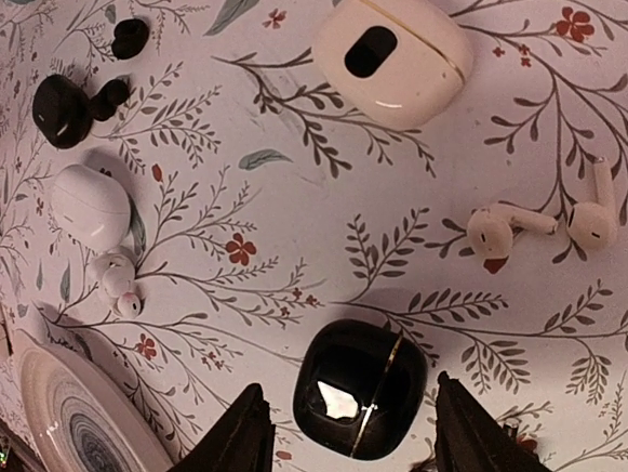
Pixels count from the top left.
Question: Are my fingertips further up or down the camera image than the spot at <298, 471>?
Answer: up

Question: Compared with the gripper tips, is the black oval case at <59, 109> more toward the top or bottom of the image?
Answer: top

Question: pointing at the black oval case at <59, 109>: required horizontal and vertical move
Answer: left: 17.1 cm; up: 7.0 cm

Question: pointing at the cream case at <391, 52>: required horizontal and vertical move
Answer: right: 1.3 cm; up: 8.6 cm

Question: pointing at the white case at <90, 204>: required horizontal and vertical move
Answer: left: 12.9 cm; up: 2.5 cm

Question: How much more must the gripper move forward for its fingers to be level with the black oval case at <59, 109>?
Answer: 11.5 cm

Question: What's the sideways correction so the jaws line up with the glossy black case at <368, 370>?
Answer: right: 0.5 cm

